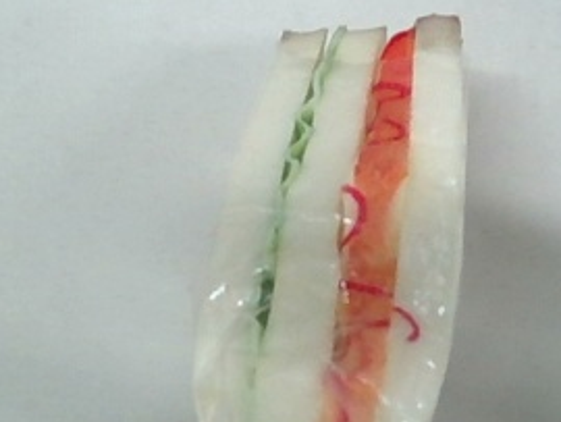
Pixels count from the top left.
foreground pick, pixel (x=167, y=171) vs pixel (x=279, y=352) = pixel (x=279, y=352)
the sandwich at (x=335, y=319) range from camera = 15.0 centimetres
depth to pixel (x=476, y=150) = 25.4 centimetres
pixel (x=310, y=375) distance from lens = 14.5 centimetres
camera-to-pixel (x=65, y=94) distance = 27.3 centimetres
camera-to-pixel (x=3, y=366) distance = 29.4 centimetres
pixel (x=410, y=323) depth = 14.9 centimetres
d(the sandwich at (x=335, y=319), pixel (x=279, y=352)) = 1.2 centimetres
